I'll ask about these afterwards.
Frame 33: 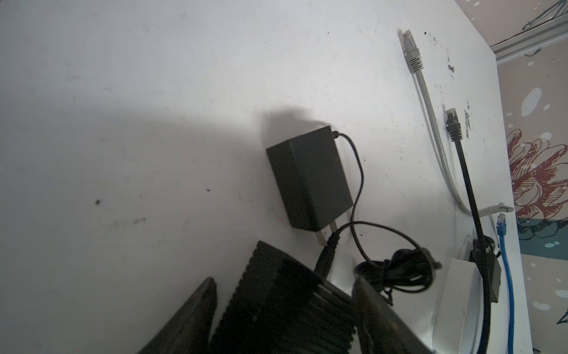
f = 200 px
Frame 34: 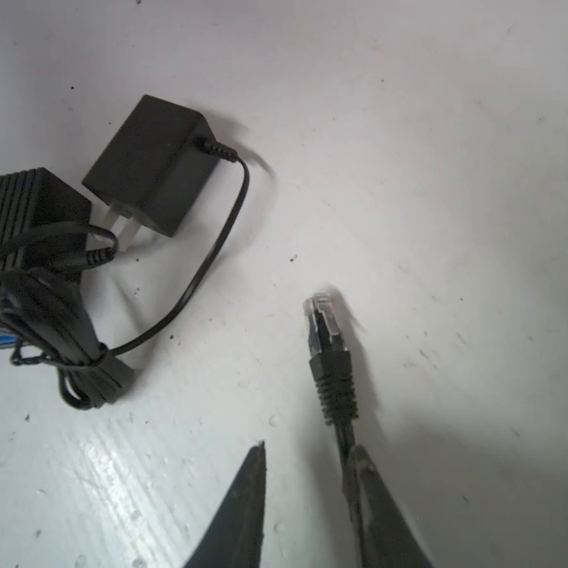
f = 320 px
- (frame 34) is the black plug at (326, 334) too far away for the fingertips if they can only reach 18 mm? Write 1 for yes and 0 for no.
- 1
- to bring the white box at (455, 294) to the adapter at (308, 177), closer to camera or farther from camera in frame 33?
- closer
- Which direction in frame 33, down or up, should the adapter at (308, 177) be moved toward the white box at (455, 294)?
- down
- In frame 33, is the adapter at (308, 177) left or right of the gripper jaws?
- right
